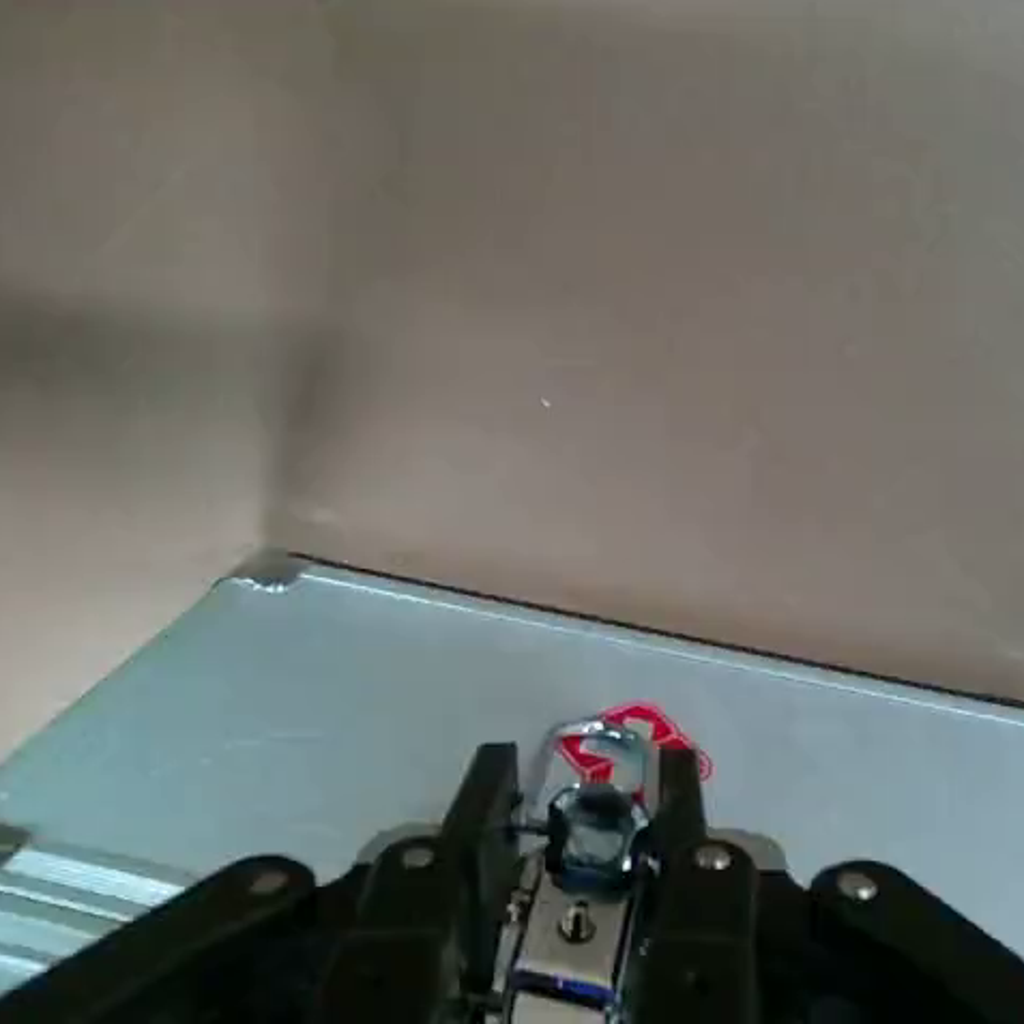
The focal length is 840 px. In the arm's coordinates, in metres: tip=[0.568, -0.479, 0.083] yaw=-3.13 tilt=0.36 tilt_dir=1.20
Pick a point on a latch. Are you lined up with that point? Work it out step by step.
Latch: pixel (591, 825)
Going straight down, the gripper lands at: (590, 790)
Offset right in the picture ≈ 0.004 m
Offset up in the picture ≈ 0.011 m (as if seen from straight overhead; perspective puts the point's pixel below the landing spot)
Picture right, in the arm's axes = (cos(yaw), sin(yaw)) = (cos(-3.13), sin(-3.13)) = (-1.000, -0.012)
Picture up, in the arm's axes = (-sin(yaw), cos(yaw)) = (0.012, -1.000)
Move = offset right * picture right + offset up * picture up = 0.004 * (-1.000, -0.012) + 0.011 * (0.012, -1.000) = (-0.004, -0.011) m
New position = tip + move = (0.568, -0.479) + (-0.004, -0.011) = (0.564, -0.490) m
Distance to move = sqrt((-0.004)^2 + (-0.011)^2) = 0.012 m
Lined up (within 0.02 m)? 0.012 < 0.02, so yes
